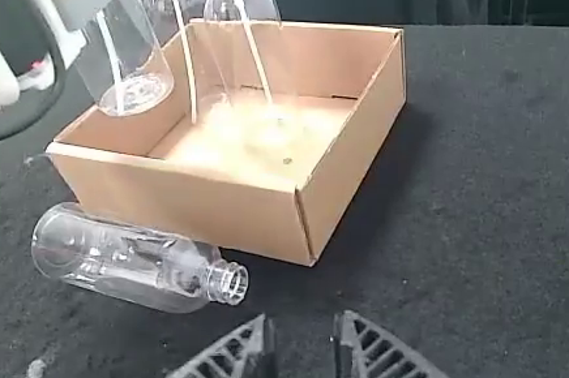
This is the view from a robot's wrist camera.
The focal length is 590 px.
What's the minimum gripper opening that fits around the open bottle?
I'd say 3.6 cm.
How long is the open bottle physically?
It measures roughly 10.8 cm.
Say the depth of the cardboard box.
Roughly 25.8 cm from the viewpoint.
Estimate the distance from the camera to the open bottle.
It's roughly 26.8 cm from the lens.
